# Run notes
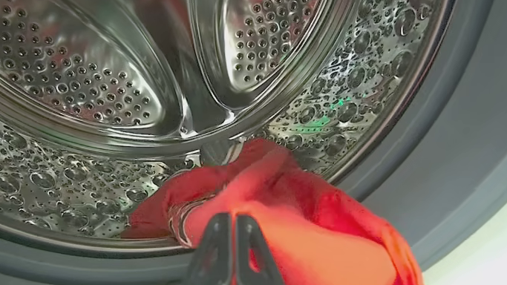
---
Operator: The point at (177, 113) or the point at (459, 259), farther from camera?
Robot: point at (177, 113)
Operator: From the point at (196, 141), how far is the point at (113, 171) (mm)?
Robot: 121
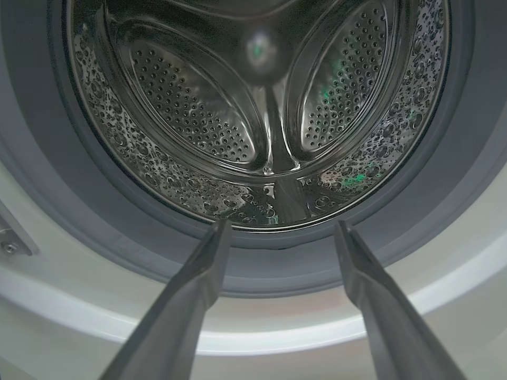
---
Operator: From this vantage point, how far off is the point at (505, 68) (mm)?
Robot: 130
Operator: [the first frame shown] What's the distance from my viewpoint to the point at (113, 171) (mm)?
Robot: 440
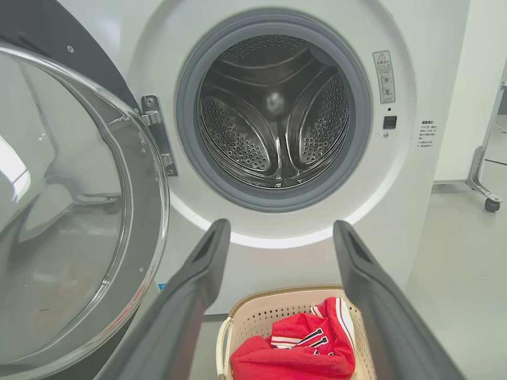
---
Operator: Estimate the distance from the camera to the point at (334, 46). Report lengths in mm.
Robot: 401
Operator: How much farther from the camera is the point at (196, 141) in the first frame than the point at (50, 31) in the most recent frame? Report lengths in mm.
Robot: 222
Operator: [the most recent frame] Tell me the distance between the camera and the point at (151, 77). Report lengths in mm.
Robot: 443
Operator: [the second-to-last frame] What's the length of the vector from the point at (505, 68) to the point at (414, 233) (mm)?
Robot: 134
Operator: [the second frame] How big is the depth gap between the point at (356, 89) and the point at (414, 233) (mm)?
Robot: 256
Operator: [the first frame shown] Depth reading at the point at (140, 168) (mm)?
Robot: 464
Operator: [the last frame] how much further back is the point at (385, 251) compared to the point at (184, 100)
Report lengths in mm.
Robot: 79
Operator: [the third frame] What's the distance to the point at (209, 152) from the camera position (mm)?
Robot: 506
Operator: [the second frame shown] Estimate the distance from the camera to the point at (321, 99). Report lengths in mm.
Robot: 486
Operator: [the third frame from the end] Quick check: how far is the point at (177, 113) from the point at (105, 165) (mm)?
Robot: 118
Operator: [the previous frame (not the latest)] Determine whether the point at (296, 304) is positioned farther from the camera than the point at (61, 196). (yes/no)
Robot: Yes.
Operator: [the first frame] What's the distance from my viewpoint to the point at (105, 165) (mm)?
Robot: 446
